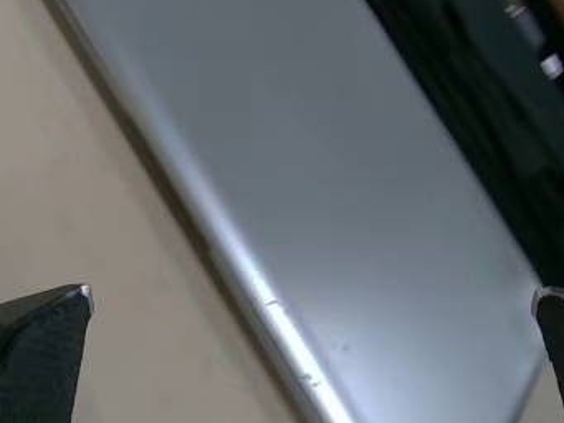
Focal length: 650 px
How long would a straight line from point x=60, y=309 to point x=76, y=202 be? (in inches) Estimated: 4.0 inches.
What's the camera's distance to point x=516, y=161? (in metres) That's 0.426 metres.
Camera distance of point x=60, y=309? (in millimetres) About 87 millimetres from the camera.
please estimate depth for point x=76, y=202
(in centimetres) It's roughly 18.4 centimetres from the lens.
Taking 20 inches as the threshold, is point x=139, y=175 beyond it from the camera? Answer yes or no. No
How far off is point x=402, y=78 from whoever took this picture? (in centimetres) That's 39.5 centimetres.
